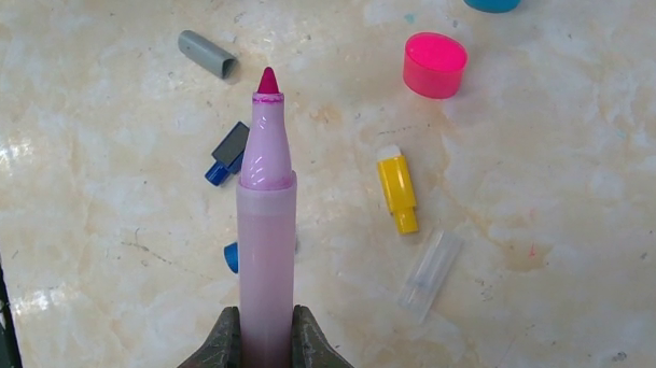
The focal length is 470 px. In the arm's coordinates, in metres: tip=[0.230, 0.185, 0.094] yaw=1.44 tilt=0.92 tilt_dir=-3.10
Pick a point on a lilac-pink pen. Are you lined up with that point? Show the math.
Lilac-pink pen: at (265, 190)
Spot straight below the gripper: (311, 299)
Error right in the picture ≈ 0.010 m (as if seen from straight overhead; perspective puts the point's pixel left of the landing spot)
Error up in the picture ≈ 0.033 m
Picture right, in the arm's axes = (cos(yaw), sin(yaw)) = (cos(1.44), sin(1.44)) = (0.130, 0.991)
Picture up, in the arm's axes = (-sin(yaw), cos(yaw)) = (-0.991, 0.130)
Move = error right × picture right + error up × picture up = 0.010 × (0.130, 0.991) + 0.033 × (-0.991, 0.130) = (-0.031, 0.014) m
New position = tip + move = (0.230, 0.185) + (-0.031, 0.014) = (0.199, 0.199) m
Distance to move = √((-0.031)² + 0.014²) = 0.034 m
Lined up (within 0.02 m)? 0.034 ≥ 0.02, so no
